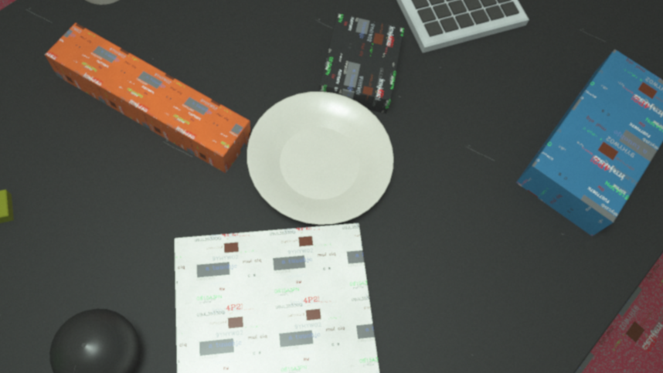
- distance between the box seen at (x=362, y=62) and the plate seen at (x=320, y=157): 10.9 centimetres
- camera distance the box seen at (x=362, y=62) minus the ball seen at (x=94, y=348): 16.5 centimetres
- the plate seen at (x=320, y=157) depth (from camera): 60.4 centimetres
- depth at point (x=442, y=194): 60.5 centimetres
- camera range to point (x=573, y=82): 67.2 centimetres
- estimated depth of point (x=511, y=183): 61.7 centimetres
